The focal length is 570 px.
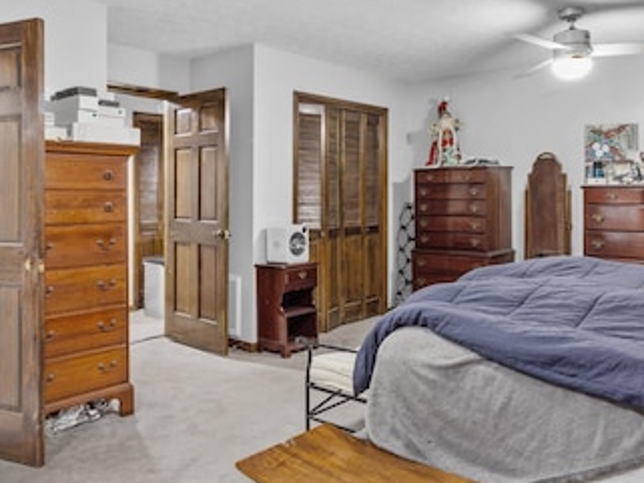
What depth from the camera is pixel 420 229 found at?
541 cm

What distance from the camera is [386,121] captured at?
589 cm

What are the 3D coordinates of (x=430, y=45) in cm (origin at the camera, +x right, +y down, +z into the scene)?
(90, -162, 456)

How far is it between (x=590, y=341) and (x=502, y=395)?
32 cm

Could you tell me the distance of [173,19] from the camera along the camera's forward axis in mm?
3919

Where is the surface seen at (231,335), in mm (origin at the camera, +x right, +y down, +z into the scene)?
(-739, 774, 4846)

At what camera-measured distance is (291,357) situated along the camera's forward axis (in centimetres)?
459

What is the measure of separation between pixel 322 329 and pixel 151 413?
6.95 ft

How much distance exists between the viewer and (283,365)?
439 cm

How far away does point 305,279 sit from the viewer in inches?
187

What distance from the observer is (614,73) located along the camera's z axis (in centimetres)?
474

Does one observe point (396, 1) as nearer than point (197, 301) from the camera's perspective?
Yes

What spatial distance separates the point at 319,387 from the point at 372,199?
339 centimetres

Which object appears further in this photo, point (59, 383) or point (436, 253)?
point (436, 253)

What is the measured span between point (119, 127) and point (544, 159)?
3.73 metres

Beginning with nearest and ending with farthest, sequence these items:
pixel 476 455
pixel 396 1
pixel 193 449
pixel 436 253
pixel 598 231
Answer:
1. pixel 476 455
2. pixel 193 449
3. pixel 396 1
4. pixel 598 231
5. pixel 436 253

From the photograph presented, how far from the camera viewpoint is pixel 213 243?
15.7 feet

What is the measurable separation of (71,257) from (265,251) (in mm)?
1806

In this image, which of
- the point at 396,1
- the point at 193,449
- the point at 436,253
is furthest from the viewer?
the point at 436,253

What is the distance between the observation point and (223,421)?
333 centimetres

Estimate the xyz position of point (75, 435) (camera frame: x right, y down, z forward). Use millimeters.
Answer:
(-1305, 1027, 3170)

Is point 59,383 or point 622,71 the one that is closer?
point 59,383

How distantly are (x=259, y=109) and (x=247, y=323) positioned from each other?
5.77ft
